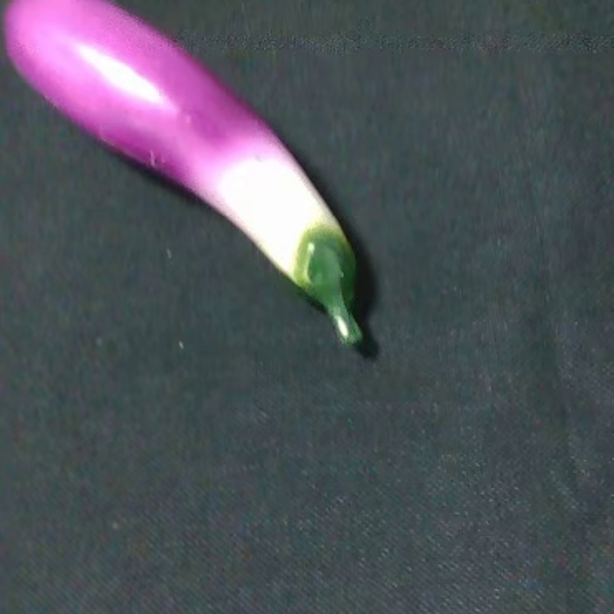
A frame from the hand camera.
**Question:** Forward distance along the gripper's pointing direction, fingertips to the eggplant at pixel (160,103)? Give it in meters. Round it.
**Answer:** 0.27 m.

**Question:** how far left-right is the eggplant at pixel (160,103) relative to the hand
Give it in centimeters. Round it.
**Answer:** Left: 6 cm.

